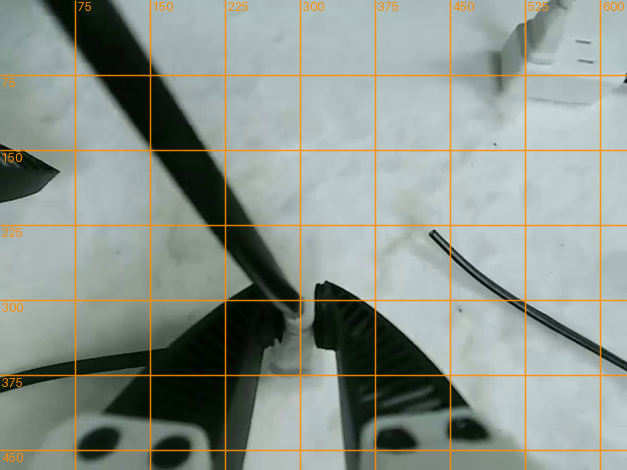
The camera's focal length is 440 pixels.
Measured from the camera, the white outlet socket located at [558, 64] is 20 cm away.
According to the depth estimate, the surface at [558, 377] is 17 cm from the camera.
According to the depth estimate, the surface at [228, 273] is 18 cm from the camera.
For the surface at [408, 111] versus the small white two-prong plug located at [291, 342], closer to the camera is the small white two-prong plug located at [291, 342].
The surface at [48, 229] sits 18 cm from the camera.
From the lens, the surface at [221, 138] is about 20 cm away.
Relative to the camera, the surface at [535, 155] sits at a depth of 20 cm.
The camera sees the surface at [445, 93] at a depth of 22 cm.
